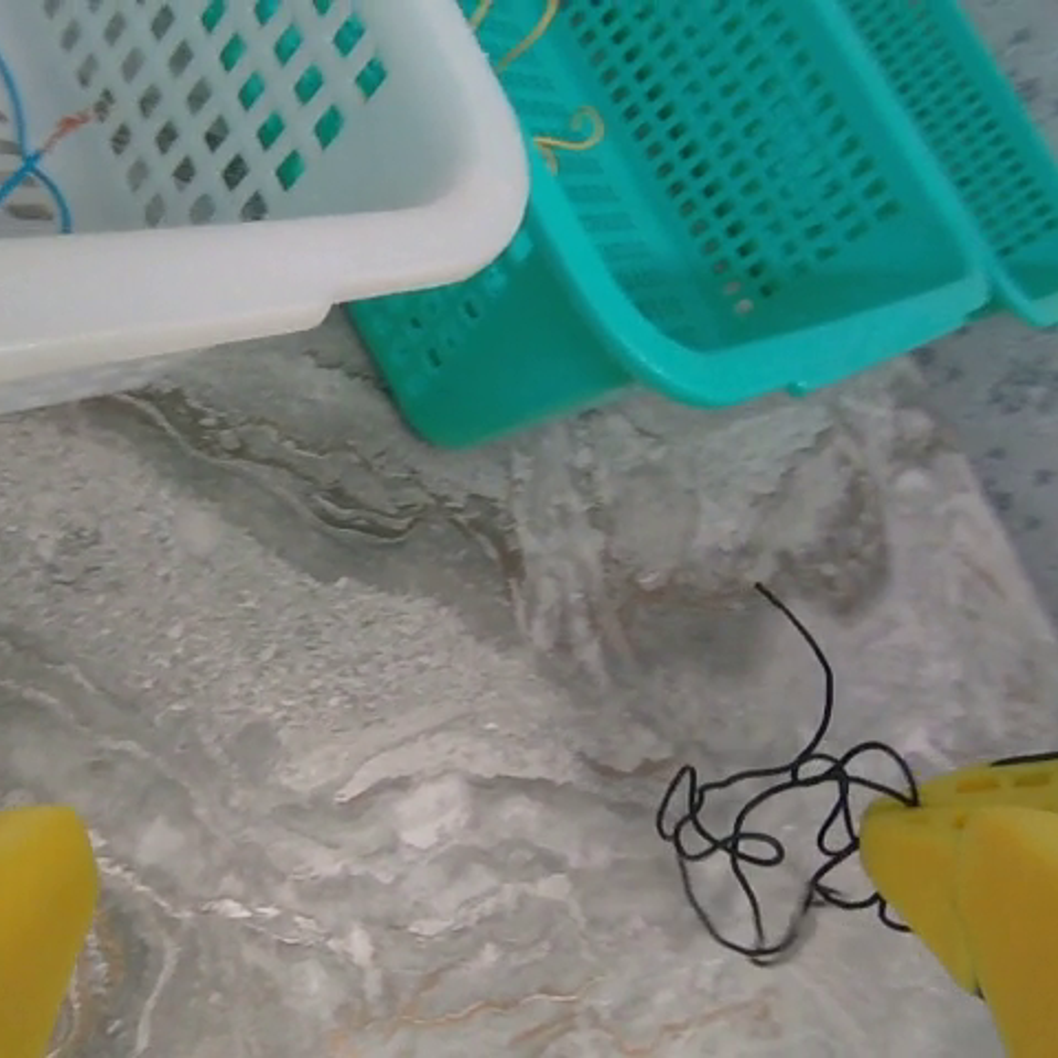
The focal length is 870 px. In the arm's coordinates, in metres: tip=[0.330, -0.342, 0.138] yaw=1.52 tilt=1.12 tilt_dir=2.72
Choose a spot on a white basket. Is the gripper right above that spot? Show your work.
White basket: pixel (353, 122)
Going straight down, the gripper lands at: (174, 946)
Error right in the picture ≈ -0.021 m, after correcting for the viewing angle (in raw pixels, the point is right of the landing spot)
Error up in the picture ≈ 0.144 m
Picture right, in the arm's axes = (cos(yaw), sin(yaw)) = (cos(1.52), sin(1.52)) = (0.051, 0.999)
Picture up, in the arm's axes = (-sin(yaw), cos(yaw)) = (-0.999, 0.051)
Move = error right × picture right + error up × picture up = -0.021 × (0.051, 0.999) + 0.144 × (-0.999, 0.051) = (-0.145, -0.014) m
New position = tip + move = (0.330, -0.342) + (-0.145, -0.014) = (0.185, -0.356) m
Distance to move = √((-0.145)² + (-0.014)²) = 0.146 m
Lined up (within 0.02 m)? 0.146 ≥ 0.02, so no
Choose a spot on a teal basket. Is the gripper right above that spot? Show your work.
Teal basket: pixel (765, 232)
Going straight down, the gripper lands at: (174, 946)
Error right in the picture ≈ 0.184 m
Error up in the picture ≈ 0.293 m
Picture right, in the arm's axes = (cos(yaw), sin(yaw)) = (cos(1.52), sin(1.52)) = (0.051, 0.999)
Picture up, in the arm's axes = (-sin(yaw), cos(yaw)) = (-0.999, 0.051)
Move = error right × picture right + error up × picture up = 0.184 × (0.051, 0.999) + 0.293 × (-0.999, 0.051) = (-0.283, 0.199) m
New position = tip + move = (0.330, -0.342) + (-0.283, 0.199) = (0.047, -0.143) m
Distance to move = √((-0.283)² + 0.199²) = 0.346 m
Lined up (within 0.02 m)? 0.346 ≥ 0.02, so no
